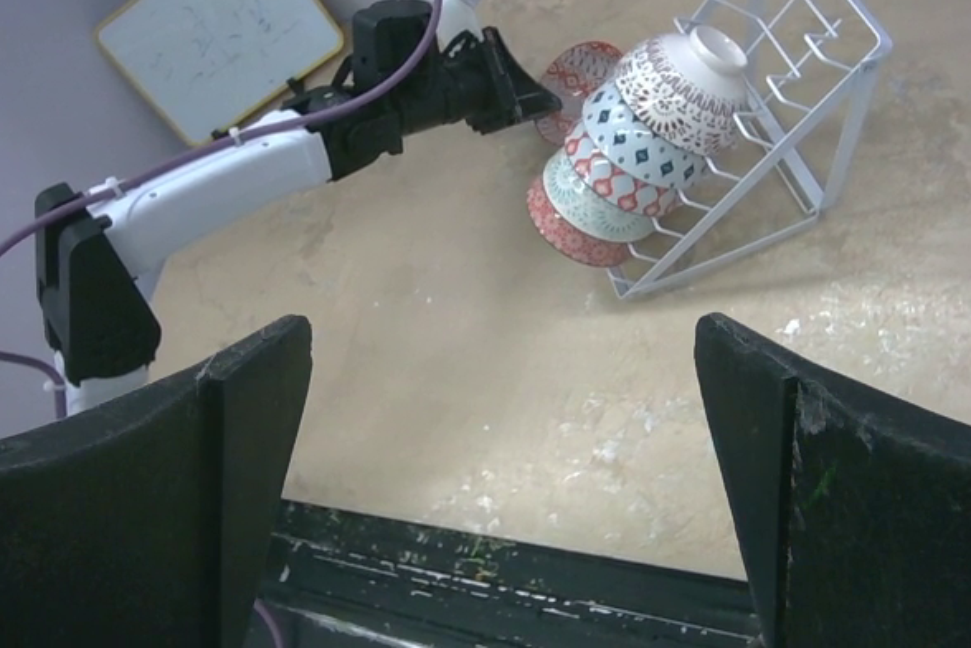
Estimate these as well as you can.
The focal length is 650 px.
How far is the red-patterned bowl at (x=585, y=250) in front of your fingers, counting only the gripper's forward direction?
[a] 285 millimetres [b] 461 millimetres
[a] 285 millimetres
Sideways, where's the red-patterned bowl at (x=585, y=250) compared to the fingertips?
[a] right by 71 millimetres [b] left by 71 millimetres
[a] right by 71 millimetres
